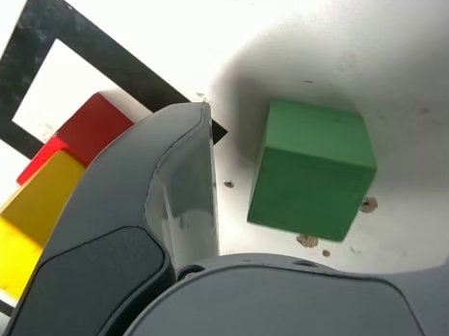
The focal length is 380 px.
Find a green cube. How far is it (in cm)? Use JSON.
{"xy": [311, 168], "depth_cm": 13.5}
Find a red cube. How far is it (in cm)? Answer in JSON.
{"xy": [85, 133], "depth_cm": 16.3}
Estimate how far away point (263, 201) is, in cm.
14.8
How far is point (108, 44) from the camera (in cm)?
16.9
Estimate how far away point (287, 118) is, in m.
0.153
